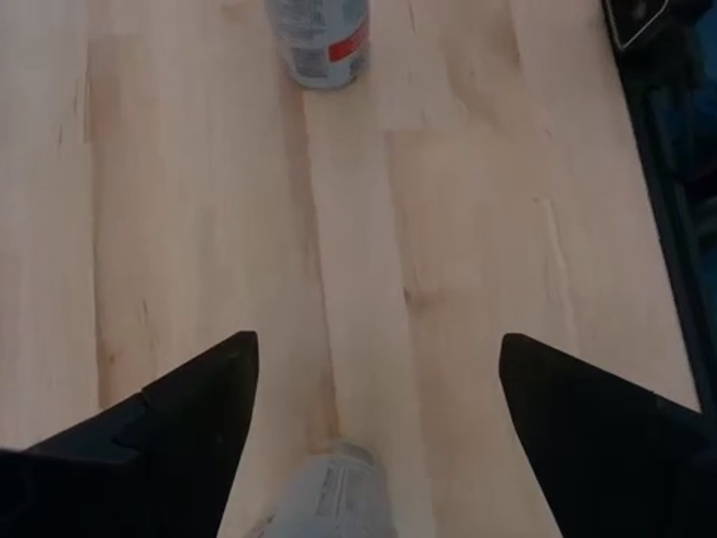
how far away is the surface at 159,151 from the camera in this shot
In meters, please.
Somewhere near 0.301 meters.

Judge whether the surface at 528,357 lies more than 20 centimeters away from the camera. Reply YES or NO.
NO

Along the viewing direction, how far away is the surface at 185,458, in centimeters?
It's roughly 6.8 centimeters from the lens.

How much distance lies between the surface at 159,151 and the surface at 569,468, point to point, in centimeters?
Around 29.3 centimeters, point to point.

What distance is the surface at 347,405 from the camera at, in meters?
The camera is 0.271 meters from the surface at 347,405.

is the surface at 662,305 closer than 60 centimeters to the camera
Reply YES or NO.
YES

